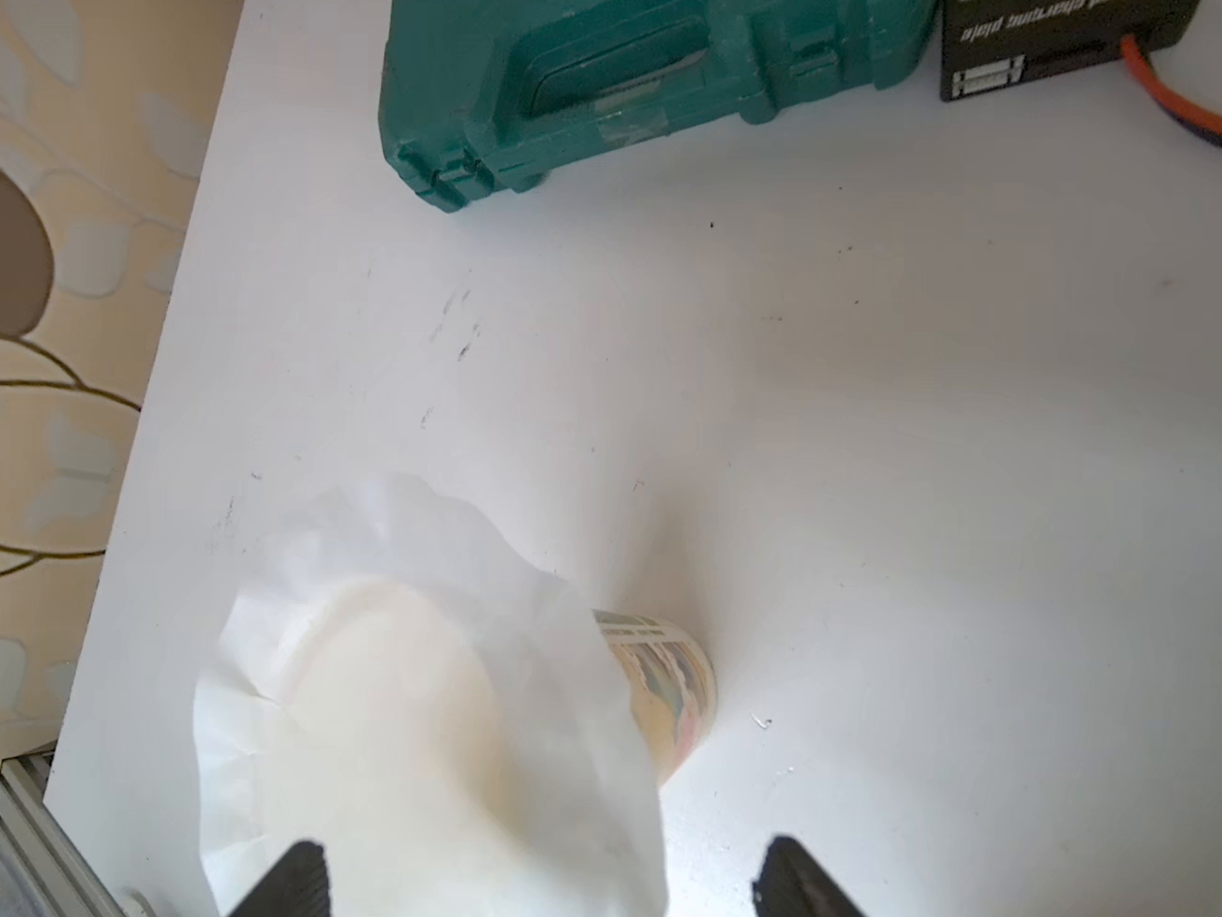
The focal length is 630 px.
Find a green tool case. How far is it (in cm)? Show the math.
Pixel: (538, 69)
Opposite edges: (381, 92), (835, 92)
Size in the image = 835 - 381 = 454 px
Actual size ≈ 21.4 cm
Distance = focal length · actual size / size in the image = 630 · 21.4 / 454 = 29.7 cm
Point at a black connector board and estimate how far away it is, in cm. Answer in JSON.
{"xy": [1029, 26], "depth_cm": 21.6}
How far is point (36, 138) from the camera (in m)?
0.47
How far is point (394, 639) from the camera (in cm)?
12.9
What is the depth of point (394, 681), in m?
0.13
